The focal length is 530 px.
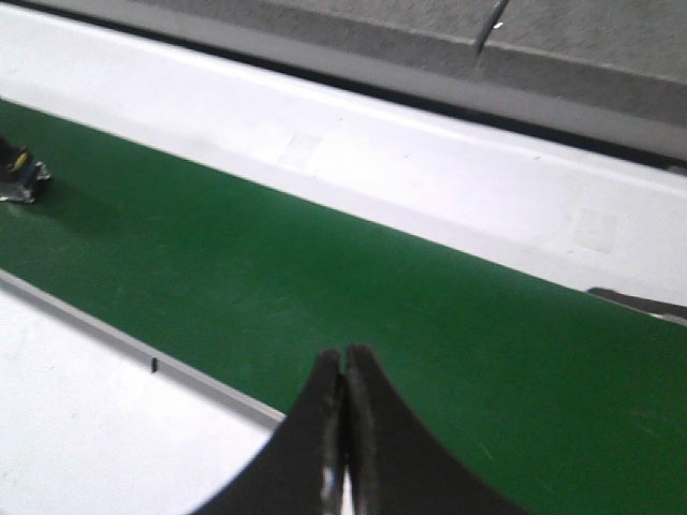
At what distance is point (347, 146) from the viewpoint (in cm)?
51.9

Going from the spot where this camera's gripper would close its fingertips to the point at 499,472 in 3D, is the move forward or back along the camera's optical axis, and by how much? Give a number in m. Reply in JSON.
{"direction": "forward", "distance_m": 0.155}

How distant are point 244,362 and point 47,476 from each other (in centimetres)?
17.1

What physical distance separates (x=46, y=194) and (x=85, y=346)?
0.407 feet

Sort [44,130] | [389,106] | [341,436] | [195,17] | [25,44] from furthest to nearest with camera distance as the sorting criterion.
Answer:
[25,44], [195,17], [389,106], [44,130], [341,436]

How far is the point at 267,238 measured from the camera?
0.375 m

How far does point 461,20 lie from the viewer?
46.1cm

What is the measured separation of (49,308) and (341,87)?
35.6 centimetres

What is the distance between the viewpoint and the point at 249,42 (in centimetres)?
59.3

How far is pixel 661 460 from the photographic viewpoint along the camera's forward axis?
265 millimetres

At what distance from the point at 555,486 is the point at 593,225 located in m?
0.239

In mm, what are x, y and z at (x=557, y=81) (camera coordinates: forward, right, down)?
(432, 176, -133)

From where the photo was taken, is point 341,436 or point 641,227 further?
point 641,227

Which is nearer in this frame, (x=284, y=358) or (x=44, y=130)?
(x=284, y=358)

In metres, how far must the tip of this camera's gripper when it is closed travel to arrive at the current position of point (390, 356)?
0.202

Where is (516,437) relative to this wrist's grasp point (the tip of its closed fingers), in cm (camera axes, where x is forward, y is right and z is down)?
(16.3, 9.0, 6.9)

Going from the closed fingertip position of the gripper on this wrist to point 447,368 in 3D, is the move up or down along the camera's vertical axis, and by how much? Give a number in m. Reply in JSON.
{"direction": "down", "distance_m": 0.039}

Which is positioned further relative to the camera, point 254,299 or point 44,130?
point 44,130

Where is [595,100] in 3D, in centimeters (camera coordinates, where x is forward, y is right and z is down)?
(42.8, 20.5, -11.6)

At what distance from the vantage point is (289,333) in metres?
0.330

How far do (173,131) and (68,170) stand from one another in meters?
0.140

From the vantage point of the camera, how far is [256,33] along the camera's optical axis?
577mm

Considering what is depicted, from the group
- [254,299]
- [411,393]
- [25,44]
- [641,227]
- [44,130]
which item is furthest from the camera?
[25,44]

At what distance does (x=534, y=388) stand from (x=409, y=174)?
0.247 meters

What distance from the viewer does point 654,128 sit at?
17.42 inches

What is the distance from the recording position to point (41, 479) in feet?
1.191

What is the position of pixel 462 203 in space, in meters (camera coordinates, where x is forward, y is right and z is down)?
(0.462, 0.106, -0.037)
